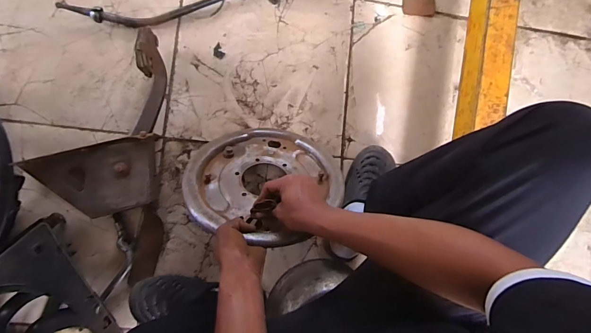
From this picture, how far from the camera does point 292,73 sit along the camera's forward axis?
78.8 cm

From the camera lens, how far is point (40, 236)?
2.062 feet

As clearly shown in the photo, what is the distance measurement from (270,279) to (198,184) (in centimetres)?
27.3

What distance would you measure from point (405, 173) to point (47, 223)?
26.07 inches

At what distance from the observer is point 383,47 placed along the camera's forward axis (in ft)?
2.720

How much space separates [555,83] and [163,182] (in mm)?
980

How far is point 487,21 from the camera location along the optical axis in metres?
0.699

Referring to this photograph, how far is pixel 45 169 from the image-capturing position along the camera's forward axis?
0.606 meters

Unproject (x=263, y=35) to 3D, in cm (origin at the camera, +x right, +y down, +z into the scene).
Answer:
(-7.3, -30.0, 78.9)

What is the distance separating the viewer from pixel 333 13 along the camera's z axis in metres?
0.817

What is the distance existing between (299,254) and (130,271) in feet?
1.116

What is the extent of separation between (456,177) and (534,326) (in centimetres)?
25.1

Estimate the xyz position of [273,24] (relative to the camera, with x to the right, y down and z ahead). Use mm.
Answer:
(-51, -327, 794)

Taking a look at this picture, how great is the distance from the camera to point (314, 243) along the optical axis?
2.468 ft

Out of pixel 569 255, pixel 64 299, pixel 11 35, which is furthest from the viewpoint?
pixel 569 255

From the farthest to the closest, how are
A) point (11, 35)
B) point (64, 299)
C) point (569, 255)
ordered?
1. point (569, 255)
2. point (11, 35)
3. point (64, 299)

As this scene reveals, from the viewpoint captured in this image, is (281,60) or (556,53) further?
(556,53)

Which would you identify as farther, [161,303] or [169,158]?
[169,158]

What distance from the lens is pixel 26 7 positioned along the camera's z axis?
0.700 metres

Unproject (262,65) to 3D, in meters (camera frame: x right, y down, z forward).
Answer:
(-0.075, -0.230, 0.782)

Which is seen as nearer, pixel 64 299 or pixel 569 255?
pixel 64 299

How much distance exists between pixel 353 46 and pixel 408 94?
0.176m

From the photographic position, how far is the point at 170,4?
2.493 feet
